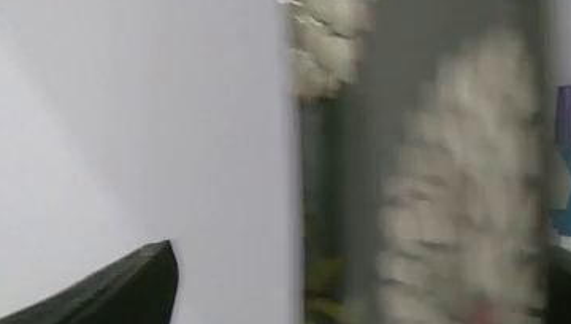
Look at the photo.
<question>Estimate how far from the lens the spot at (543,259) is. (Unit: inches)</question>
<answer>5.1 in</answer>
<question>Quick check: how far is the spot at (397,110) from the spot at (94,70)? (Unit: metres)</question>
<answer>0.573 m</answer>
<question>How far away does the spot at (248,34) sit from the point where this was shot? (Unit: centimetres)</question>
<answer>70.5 cm</answer>
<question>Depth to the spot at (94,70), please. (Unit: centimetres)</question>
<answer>71.7 cm</answer>
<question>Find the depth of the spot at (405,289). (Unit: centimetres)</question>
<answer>19.5 cm</answer>
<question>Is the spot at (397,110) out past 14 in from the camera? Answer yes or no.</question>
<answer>No</answer>
